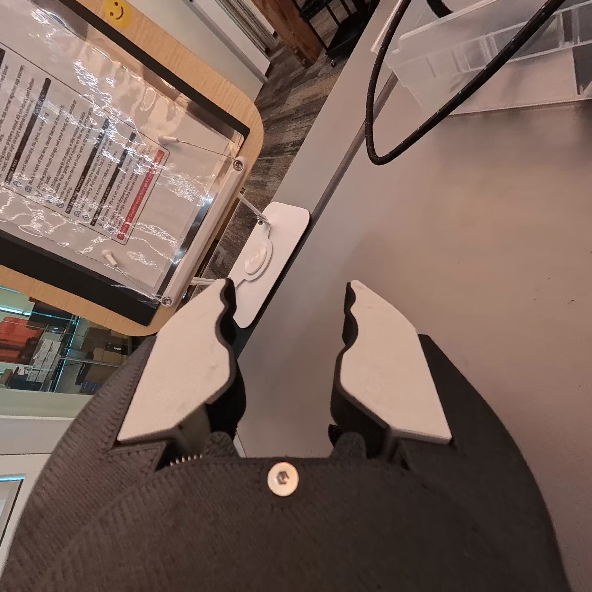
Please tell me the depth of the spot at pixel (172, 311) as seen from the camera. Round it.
I'd say 14 inches.
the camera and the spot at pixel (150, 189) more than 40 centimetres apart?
no
